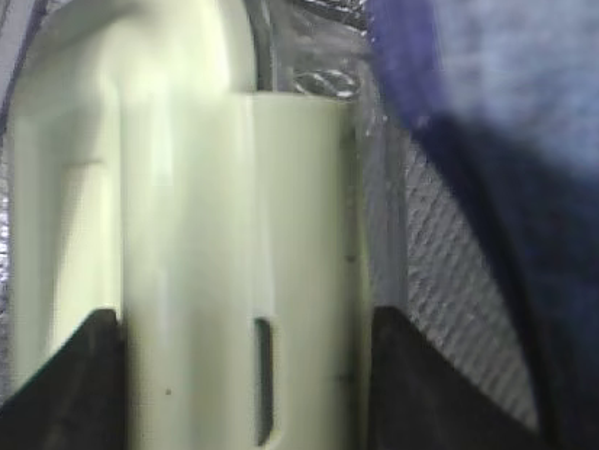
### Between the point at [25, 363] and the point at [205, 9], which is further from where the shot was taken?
the point at [25, 363]

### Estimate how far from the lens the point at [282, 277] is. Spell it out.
ninety-five millimetres

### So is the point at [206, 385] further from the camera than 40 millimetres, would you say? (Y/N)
Y

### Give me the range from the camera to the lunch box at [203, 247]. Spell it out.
ninety-seven millimetres

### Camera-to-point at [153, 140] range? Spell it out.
one hundred one millimetres

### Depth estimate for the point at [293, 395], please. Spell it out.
ninety-six millimetres

